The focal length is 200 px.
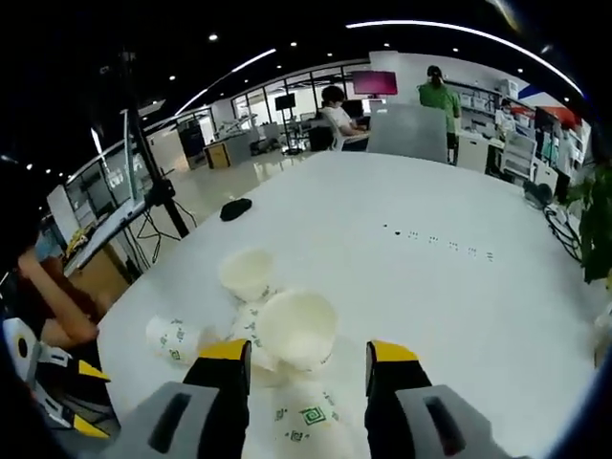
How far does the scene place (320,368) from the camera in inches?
7.84

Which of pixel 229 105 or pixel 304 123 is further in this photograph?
pixel 229 105

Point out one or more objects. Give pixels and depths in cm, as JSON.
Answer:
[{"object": "tripod", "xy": [160, 192], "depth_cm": 48.7}, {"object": "upright cup", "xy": [296, 328], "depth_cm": 16.4}]

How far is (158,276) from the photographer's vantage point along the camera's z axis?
0.382 metres

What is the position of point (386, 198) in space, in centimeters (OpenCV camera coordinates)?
(20.1, -11.5, 47.3)

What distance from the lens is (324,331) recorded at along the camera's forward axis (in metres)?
0.155

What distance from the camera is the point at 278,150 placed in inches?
180.37

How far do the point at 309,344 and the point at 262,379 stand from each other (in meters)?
0.105

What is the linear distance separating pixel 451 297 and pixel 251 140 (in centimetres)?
517.0

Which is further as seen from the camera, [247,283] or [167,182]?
[167,182]

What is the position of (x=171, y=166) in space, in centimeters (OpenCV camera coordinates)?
(-406.1, -231.3, 471.1)

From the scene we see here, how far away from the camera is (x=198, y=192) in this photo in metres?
3.263

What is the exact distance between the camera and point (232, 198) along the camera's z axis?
8.582 feet

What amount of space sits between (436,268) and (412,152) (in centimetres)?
90.0

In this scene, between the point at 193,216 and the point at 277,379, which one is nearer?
the point at 277,379

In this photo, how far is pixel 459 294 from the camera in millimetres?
231

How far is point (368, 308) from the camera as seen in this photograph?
25.2 centimetres

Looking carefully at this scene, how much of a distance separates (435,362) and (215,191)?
11.449 feet
